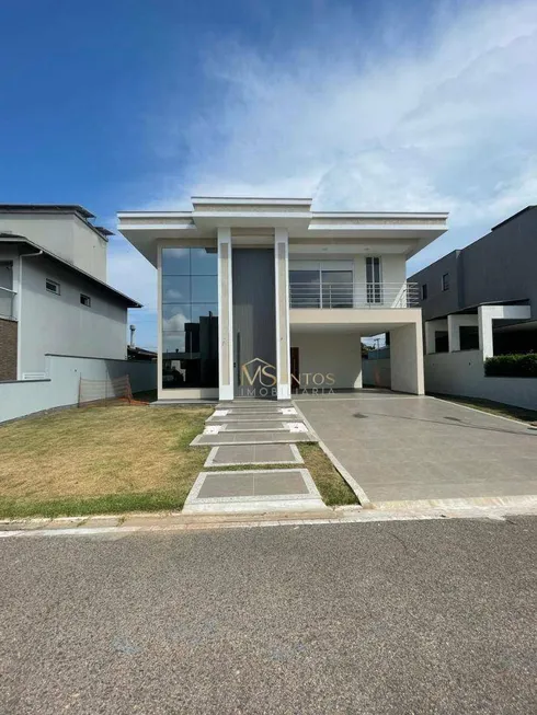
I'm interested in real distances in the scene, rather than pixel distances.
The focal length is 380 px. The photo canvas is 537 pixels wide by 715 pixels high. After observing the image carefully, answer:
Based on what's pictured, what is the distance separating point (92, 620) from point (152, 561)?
817 millimetres

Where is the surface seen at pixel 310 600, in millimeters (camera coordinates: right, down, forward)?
(312, 1800, 2789)

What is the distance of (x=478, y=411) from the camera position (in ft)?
38.2

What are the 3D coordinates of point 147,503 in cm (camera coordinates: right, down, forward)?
(-153, 184, 475)

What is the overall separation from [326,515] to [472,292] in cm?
2092

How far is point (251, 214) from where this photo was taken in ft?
43.7

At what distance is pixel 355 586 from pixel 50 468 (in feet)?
18.3

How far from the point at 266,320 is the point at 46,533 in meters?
11.4

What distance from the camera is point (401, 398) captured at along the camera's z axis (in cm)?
1506

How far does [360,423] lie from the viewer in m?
10.0

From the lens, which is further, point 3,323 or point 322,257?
point 322,257

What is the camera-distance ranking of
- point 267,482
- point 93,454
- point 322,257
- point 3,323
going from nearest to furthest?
1. point 267,482
2. point 93,454
3. point 3,323
4. point 322,257

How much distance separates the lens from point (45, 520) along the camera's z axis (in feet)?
14.5

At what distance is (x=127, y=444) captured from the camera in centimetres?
805

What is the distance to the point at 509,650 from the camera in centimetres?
227

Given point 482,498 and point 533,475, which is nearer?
point 482,498

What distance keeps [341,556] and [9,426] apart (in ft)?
36.9

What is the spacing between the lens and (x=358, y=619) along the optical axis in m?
2.57

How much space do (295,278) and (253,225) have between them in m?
4.28

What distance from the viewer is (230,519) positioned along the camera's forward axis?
4.39 metres

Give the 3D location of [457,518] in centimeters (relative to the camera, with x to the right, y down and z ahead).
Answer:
(216, 184, 430)

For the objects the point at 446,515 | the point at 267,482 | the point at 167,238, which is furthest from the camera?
the point at 167,238

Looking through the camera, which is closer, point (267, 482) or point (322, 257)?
point (267, 482)
